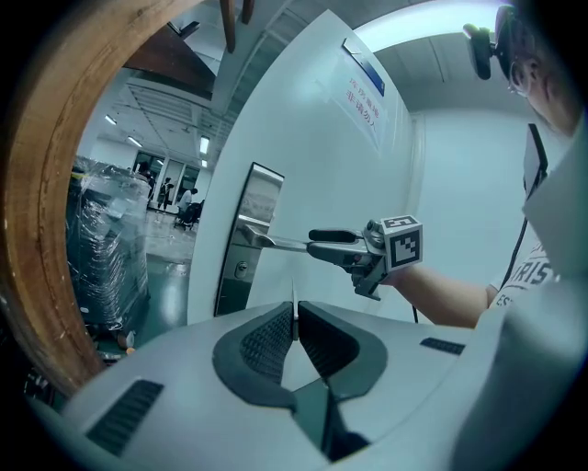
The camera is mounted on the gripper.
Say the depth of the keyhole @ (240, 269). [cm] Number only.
26.0
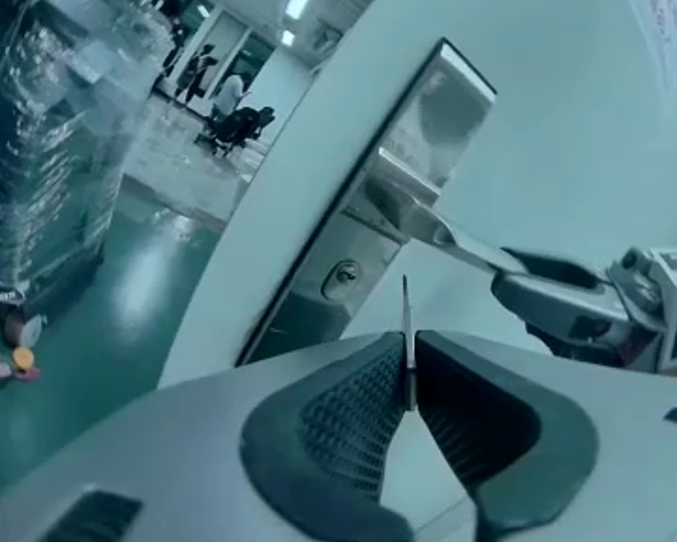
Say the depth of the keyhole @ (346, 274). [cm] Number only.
23.3
